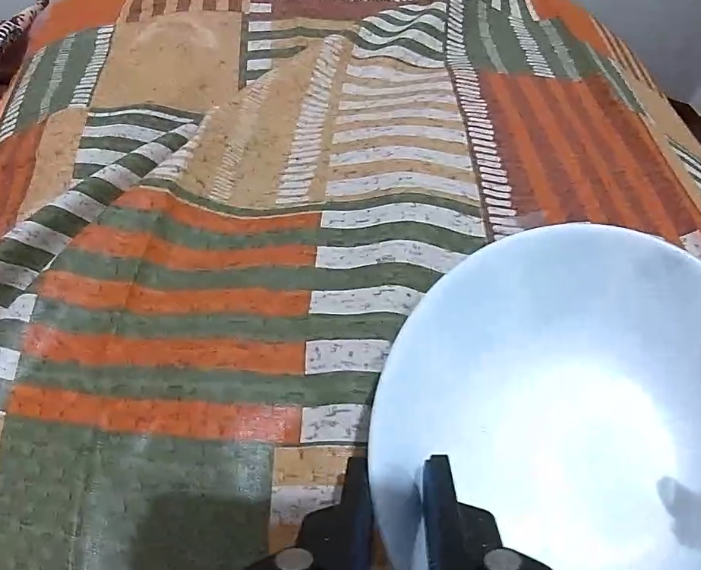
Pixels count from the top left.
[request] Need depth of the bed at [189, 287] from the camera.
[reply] roughly 17.8 centimetres
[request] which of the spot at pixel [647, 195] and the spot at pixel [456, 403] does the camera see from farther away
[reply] the spot at pixel [647, 195]
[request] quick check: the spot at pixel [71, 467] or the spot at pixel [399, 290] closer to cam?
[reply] the spot at pixel [71, 467]
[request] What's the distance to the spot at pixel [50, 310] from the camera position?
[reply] roughly 16.1 centimetres
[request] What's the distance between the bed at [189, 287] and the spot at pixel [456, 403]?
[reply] roughly 11.2 centimetres
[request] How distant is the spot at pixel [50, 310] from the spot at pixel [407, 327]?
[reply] roughly 14.2 centimetres
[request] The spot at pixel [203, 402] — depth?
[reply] roughly 14.9 centimetres
